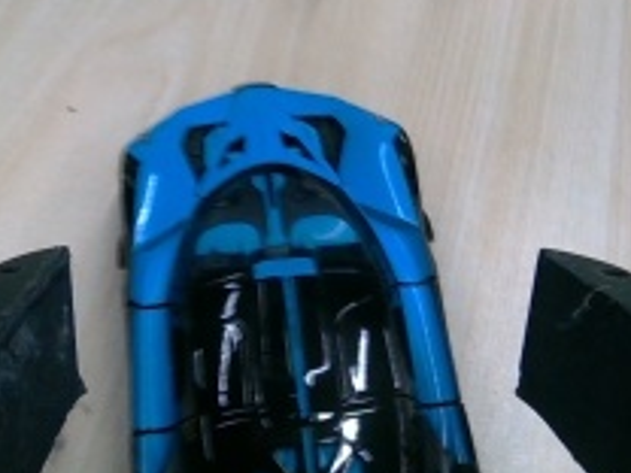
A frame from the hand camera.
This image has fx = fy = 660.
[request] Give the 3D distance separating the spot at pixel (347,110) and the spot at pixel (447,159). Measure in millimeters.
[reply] Approximately 35 mm.
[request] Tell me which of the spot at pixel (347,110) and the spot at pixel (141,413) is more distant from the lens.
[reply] The spot at pixel (347,110) is more distant.
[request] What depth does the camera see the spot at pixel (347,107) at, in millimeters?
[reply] Depth: 163 mm.
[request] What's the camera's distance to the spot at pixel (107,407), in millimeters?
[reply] About 144 mm from the camera.
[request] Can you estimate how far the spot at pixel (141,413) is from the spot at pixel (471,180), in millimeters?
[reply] My estimate is 105 mm.
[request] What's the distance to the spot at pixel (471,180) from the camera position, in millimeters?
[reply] Around 178 mm.
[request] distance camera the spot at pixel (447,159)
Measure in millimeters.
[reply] I'd say 181 mm.
